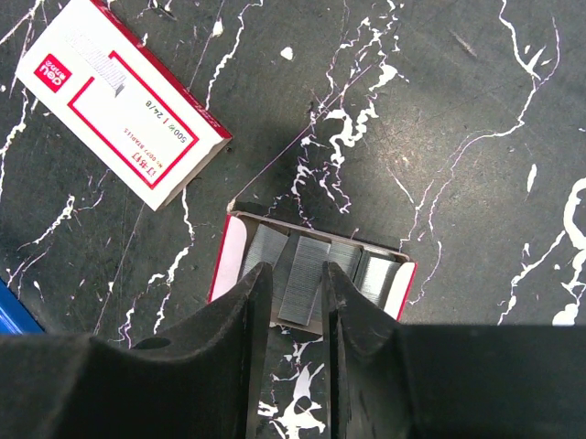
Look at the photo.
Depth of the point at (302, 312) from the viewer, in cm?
15.9 centimetres

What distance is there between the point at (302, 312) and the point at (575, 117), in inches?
5.0 inches

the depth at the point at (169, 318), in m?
0.172 metres

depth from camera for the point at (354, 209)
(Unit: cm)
15.4 centimetres

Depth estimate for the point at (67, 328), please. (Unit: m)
0.177 metres

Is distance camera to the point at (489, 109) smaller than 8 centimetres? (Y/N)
N

